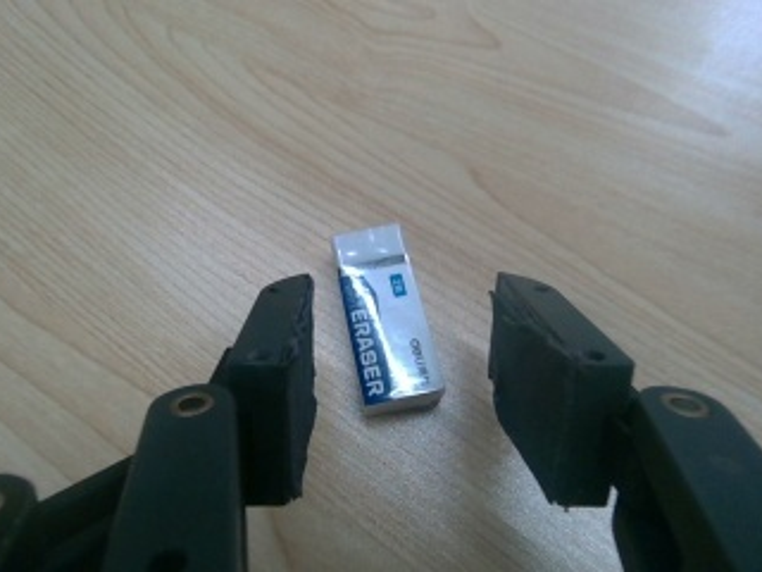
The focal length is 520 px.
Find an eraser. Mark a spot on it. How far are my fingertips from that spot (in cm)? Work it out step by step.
Where the fingertips would meet: pixel (399, 315), depth ≈ 11.2 cm
Eraser: pixel (386, 320), depth ≈ 11.8 cm
Forward = object depth - fingertip depth = 11.8 - 11.2 = 0.6 cm
Right of the fingertips ≈ -0.2 cm
Down from the fingertips ≈ 0.1 cm
Straight-line distance = sqrt(forward^2 + right^2 + down^2) = sqrt(0.6^2 + (-0.2)^2 + 0.1^2) = 0.6 cm
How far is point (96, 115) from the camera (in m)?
0.163
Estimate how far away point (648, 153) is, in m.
0.148
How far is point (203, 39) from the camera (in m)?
0.176
